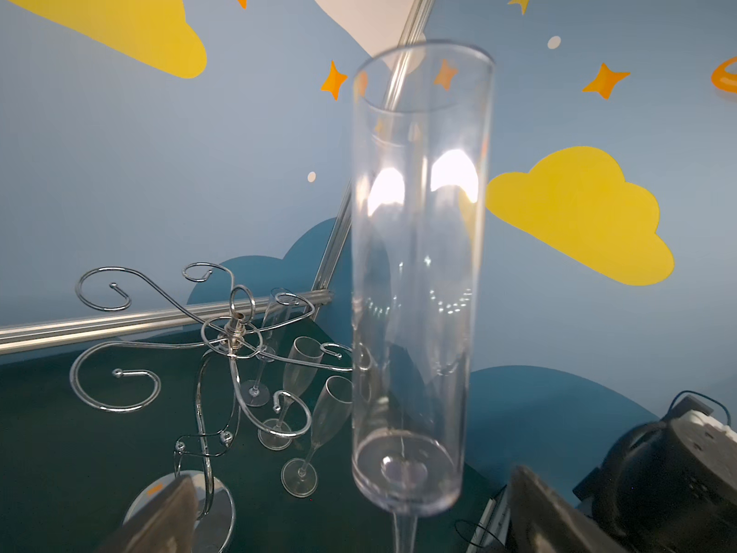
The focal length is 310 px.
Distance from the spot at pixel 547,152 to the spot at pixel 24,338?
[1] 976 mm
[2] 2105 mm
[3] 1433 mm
1
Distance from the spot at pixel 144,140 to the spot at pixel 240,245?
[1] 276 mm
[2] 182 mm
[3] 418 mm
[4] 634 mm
1
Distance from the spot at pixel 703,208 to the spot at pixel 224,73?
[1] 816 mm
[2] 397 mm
1
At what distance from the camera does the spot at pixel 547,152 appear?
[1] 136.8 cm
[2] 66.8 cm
2
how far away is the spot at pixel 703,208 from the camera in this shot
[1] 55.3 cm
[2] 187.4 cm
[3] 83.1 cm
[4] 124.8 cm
1
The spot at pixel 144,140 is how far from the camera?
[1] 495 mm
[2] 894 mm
1
